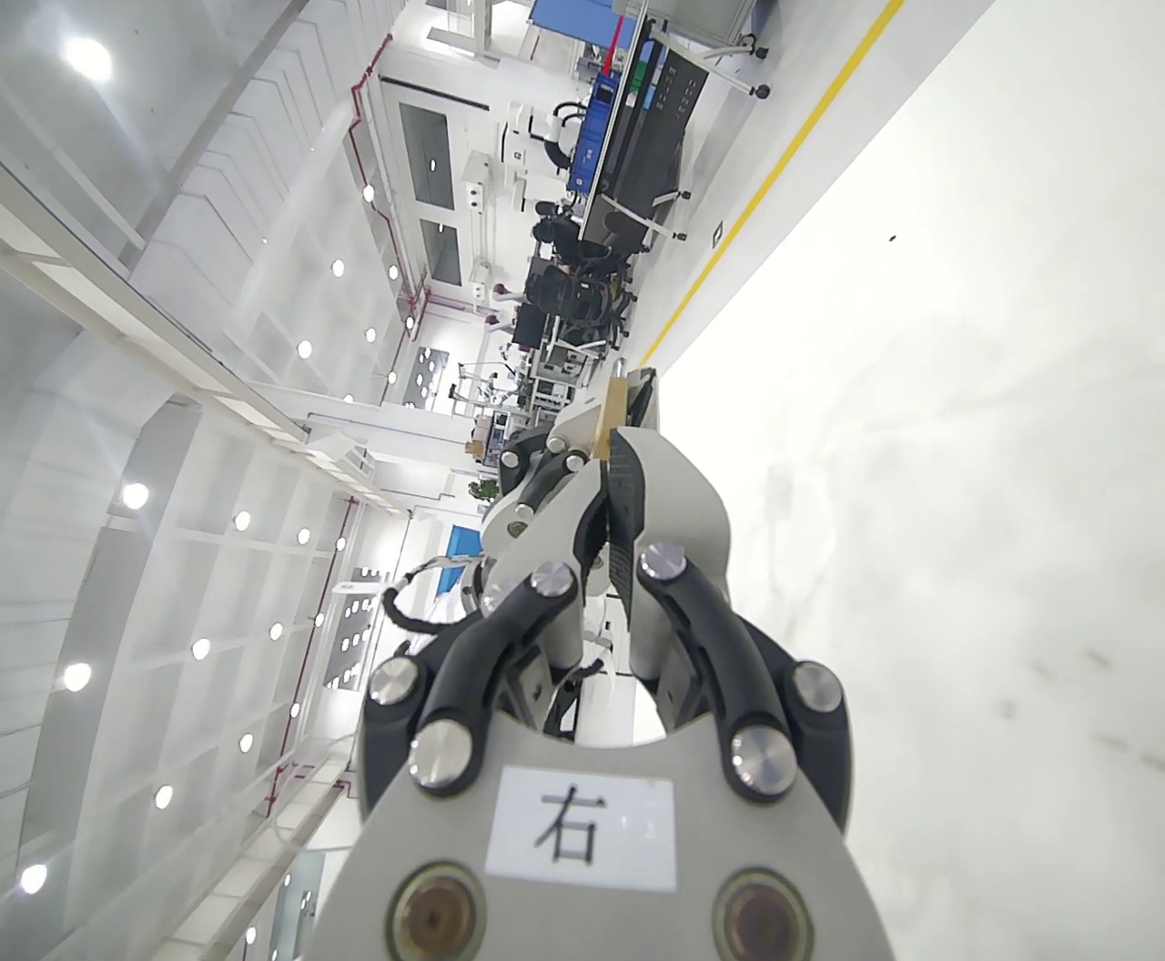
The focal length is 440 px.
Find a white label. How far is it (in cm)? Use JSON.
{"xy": [560, 825], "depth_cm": 5.1}
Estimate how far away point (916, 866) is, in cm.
17.4
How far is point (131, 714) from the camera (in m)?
3.05
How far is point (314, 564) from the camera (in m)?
5.46
